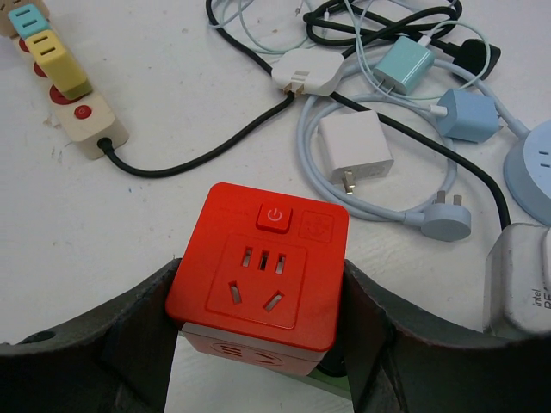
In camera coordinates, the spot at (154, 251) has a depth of 28.3 cm.
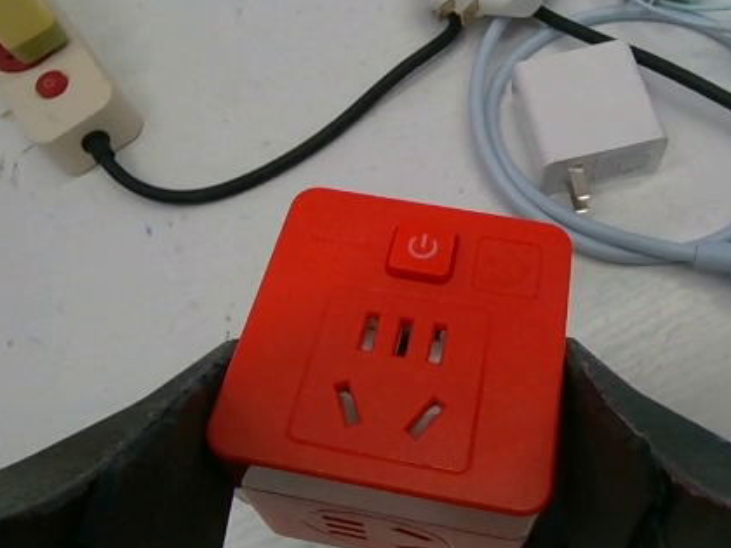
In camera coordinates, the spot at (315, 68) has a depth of 34.9 cm.
